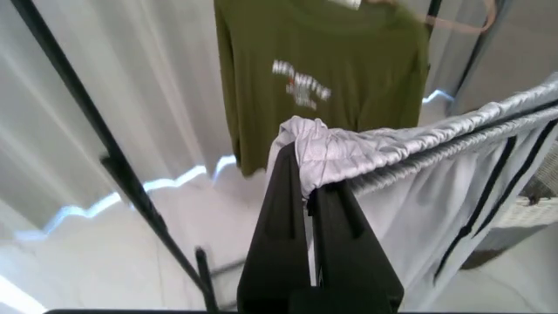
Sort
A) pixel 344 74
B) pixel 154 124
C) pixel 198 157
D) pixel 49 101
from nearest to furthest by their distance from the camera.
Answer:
1. pixel 344 74
2. pixel 49 101
3. pixel 154 124
4. pixel 198 157

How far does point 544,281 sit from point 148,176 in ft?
5.52

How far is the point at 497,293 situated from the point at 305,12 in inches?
44.95

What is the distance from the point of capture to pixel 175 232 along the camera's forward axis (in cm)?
126.4

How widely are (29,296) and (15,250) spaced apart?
0.27m

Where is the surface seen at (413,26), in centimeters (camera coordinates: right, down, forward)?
(20.5, -19.7, 42.2)

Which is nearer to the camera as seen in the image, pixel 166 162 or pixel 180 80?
pixel 180 80

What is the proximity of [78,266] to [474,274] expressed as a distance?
156.0cm

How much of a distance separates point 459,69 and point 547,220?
4.016 ft

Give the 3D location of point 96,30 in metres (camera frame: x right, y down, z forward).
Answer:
(-0.596, -0.424, 0.929)

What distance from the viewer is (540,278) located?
1.01 meters

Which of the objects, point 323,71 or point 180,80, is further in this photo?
point 180,80

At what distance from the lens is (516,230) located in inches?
32.32

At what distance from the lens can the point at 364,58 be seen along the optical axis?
0.48 metres

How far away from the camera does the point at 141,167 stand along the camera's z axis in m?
1.37

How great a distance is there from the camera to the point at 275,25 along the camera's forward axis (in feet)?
1.69

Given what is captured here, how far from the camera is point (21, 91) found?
959 millimetres

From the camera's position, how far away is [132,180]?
59.1 centimetres

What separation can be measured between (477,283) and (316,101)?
956 millimetres

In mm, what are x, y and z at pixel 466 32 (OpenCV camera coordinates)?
(1019, -676, 1512)

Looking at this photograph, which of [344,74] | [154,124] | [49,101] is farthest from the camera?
[154,124]

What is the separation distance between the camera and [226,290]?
3.510ft

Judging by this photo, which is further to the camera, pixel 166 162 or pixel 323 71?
pixel 166 162
